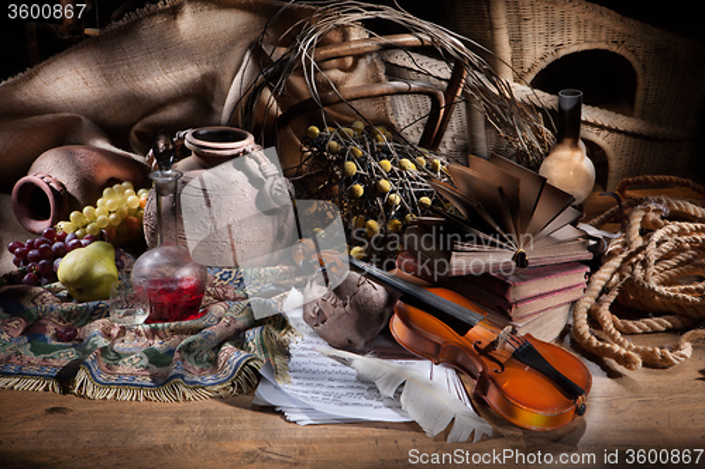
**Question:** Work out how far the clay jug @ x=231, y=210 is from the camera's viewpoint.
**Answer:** roughly 4.2 feet

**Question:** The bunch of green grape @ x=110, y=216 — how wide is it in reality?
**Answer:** roughly 0.4 feet

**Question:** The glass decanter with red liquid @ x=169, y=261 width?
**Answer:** roughly 0.4 feet

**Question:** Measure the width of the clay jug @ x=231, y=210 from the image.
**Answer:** roughly 0.9 feet

